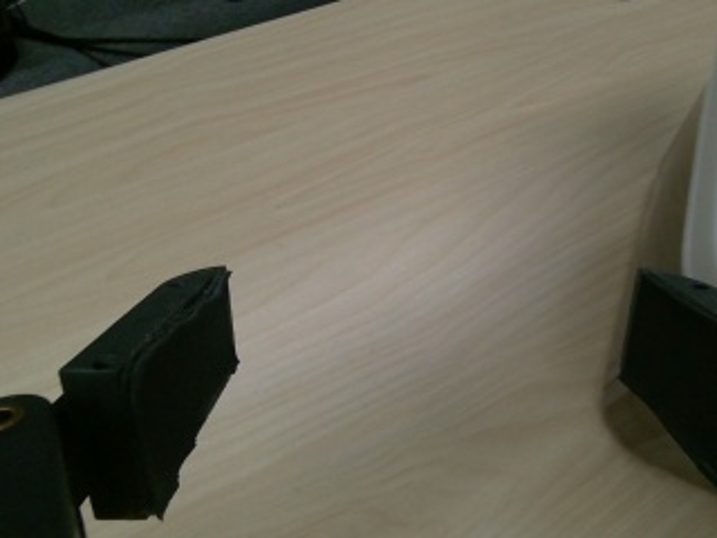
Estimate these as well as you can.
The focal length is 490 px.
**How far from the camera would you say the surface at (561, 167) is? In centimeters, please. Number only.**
30.1

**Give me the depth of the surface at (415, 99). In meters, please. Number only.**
0.337

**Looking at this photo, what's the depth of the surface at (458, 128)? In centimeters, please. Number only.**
32.1

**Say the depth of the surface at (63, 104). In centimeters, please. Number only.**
34.7

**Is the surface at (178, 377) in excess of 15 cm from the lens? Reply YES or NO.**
NO.

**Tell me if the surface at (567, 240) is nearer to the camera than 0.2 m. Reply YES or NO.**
NO.

